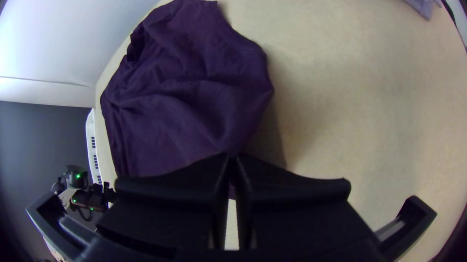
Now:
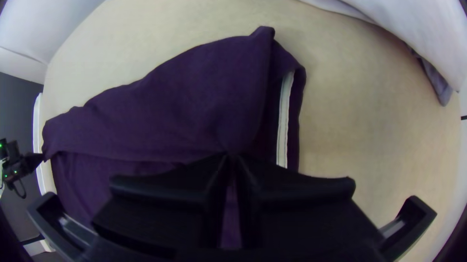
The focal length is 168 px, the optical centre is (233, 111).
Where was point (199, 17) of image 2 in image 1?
[233, 6]
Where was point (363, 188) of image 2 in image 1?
[373, 84]
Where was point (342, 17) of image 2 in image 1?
out of view
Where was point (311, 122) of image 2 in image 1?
[318, 45]
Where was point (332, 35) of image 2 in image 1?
out of view
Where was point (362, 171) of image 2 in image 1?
[367, 71]
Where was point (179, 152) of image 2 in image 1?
[240, 84]
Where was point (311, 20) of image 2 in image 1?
out of view
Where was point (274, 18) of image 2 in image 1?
out of view
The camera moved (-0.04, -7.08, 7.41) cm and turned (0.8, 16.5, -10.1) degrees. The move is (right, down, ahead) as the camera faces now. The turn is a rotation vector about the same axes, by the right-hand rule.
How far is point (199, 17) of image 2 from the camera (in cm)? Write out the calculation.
In image 1: (233, 6)
Lens distortion: too large to triangulate
Depth by eye ≈ 15.6 cm
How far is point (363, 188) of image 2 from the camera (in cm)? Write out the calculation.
In image 1: (373, 84)
Lens distortion: too large to triangulate
Depth by eye ≈ 10.1 cm
